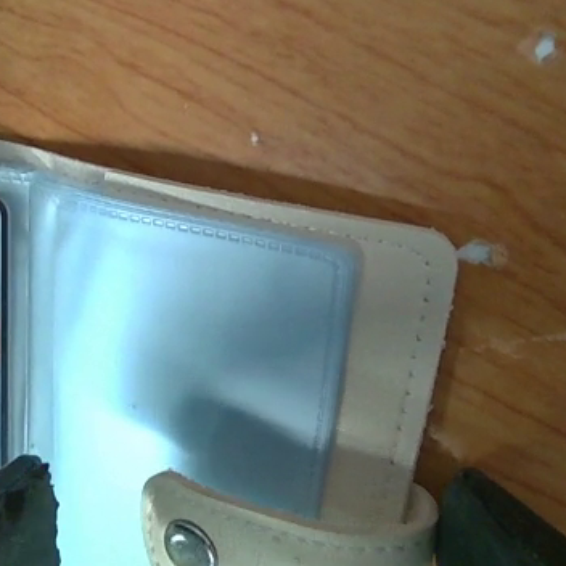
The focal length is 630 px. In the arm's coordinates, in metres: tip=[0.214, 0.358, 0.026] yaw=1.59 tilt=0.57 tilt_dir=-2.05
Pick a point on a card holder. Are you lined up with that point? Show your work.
Card holder: pixel (237, 344)
Where the gripper would land: (255, 487)
Offset right in the picture ≈ -0.007 m
Offset up in the picture ≈ 0.020 m
Picture right, in the arm's axes = (cos(yaw), sin(yaw)) = (cos(1.59), sin(1.59)) = (-0.019, 1.000)
Picture up, in the arm's axes = (-sin(yaw), cos(yaw)) = (-1.000, -0.019)
Move = offset right · picture right + offset up · picture up = -0.007 · (-0.019, 1.000) + 0.020 · (-1.000, -0.019) = (-0.020, -0.007) m
Target = tip + move = (0.214, 0.358) + (-0.020, -0.007) = (0.194, 0.351) m
Length of the move = √((-0.020)² + (-0.007)²) = 0.021 m
Lined up (within 0.02 m)? 0.021 ≥ 0.02, so no
